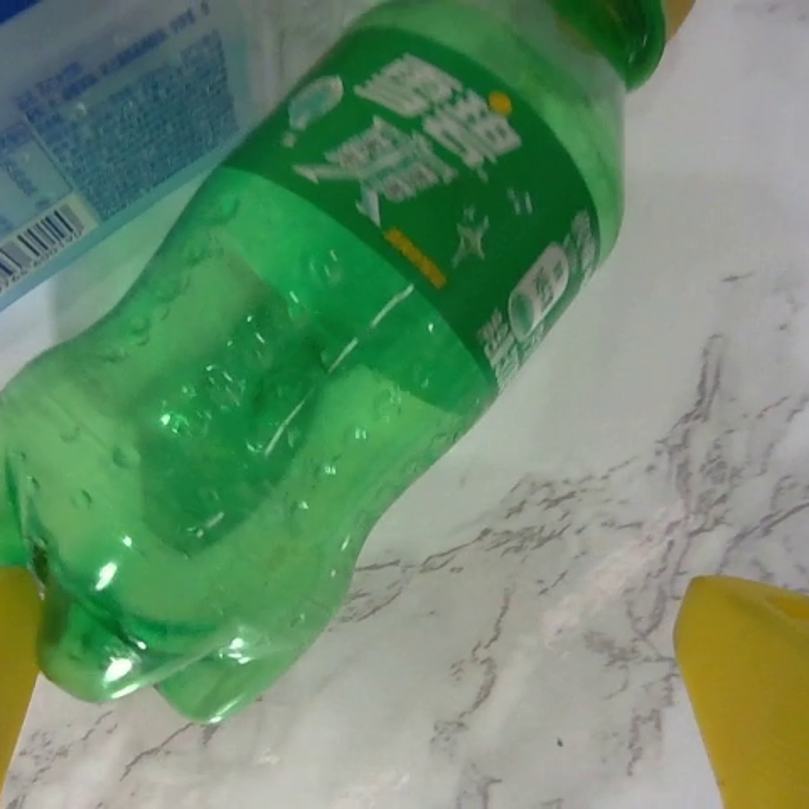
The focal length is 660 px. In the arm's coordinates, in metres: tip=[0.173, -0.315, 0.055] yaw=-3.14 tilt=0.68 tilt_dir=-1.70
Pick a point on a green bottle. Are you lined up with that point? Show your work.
Green bottle: at (321, 388)
Spot straight below the gripper: (356, 602)
Offset right in the image ≈ -0.007 m
Offset up in the image ≈ 0.030 m
Image right, in the arm's axes = (cos(yaw), sin(yaw)) = (cos(-3.14), sin(-3.14)) = (-1.000, -0.002)
Image up, in the arm's axes = (-sin(yaw), cos(yaw)) = (0.002, -1.000)
Move = offset right × image right + offset up × image up = -0.007 × (-1.000, -0.002) + 0.030 × (0.002, -1.000) = (0.007, -0.030) m
New position = tip + move = (0.173, -0.315) + (0.007, -0.030) = (0.180, -0.345) m
Distance to move = √(0.007² + (-0.030)²) = 0.031 m
Lined up (within 0.02 m)? 0.031 ≥ 0.02, so no
